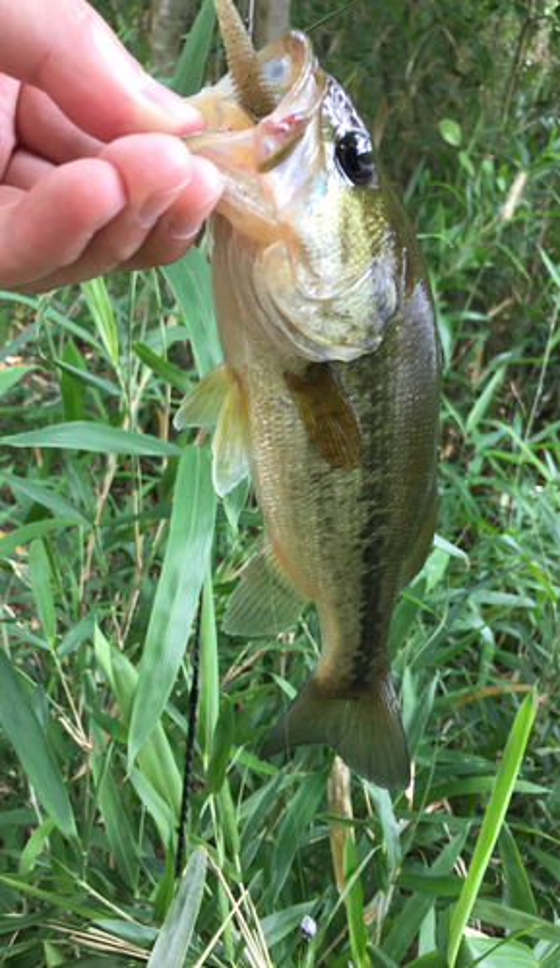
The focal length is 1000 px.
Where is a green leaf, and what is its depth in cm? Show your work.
Pixel: (175, 591)
Edges: (132, 757), (206, 452)
Span in pixels = √((206 − 132)² + (757 − 452)²) = 314 px
Physical span ≈ 11.0 cm
Distance = focal length × physical span ÷ span in pixels = 1000 × 11.0 ÷ 314 = 35.0 cm
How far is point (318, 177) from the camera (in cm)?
31.6
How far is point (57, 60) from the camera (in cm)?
30.5
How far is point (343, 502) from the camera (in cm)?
36.3
